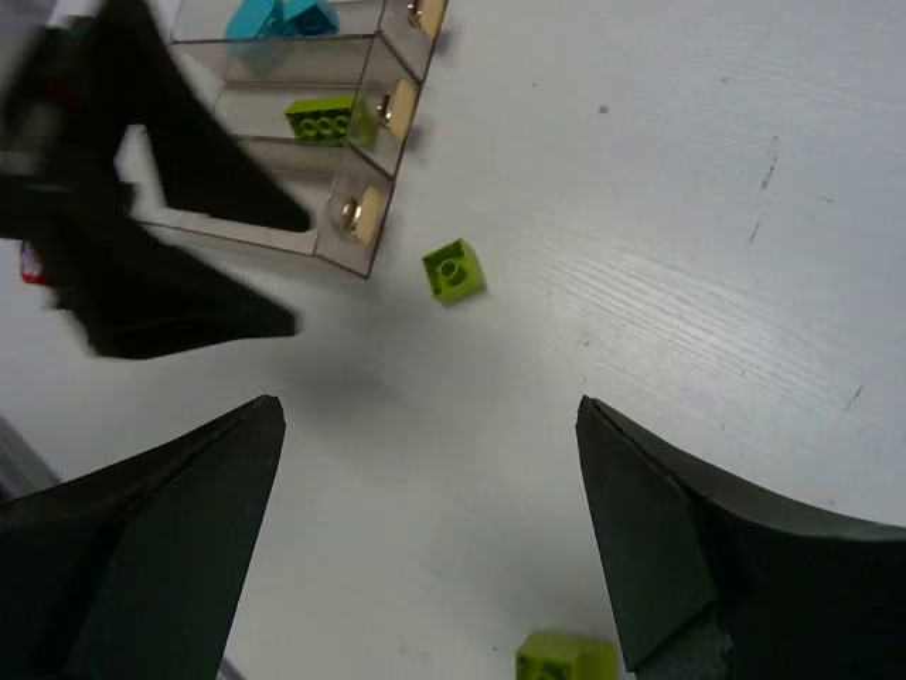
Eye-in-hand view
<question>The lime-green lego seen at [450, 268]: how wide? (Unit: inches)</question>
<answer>1.4</answer>
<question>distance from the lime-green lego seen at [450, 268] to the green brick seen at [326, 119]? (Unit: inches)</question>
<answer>6.3</answer>
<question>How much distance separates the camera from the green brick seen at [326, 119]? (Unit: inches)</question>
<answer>16.7</answer>
